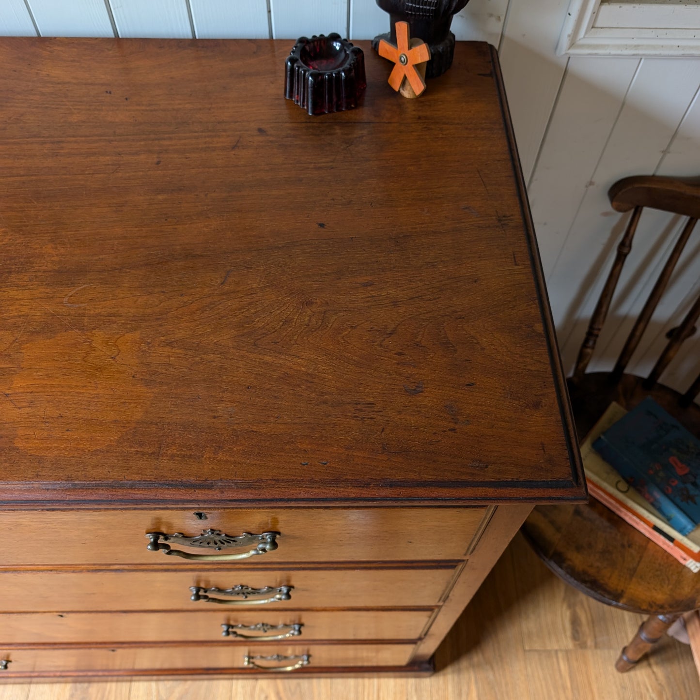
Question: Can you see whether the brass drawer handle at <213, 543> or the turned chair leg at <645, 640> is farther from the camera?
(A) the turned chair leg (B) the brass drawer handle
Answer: A

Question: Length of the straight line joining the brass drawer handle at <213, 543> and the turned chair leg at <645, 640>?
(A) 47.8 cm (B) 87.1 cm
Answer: B

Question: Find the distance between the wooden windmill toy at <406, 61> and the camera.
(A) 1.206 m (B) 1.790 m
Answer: A

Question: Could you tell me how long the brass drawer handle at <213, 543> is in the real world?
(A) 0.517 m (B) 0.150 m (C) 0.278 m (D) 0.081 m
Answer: B

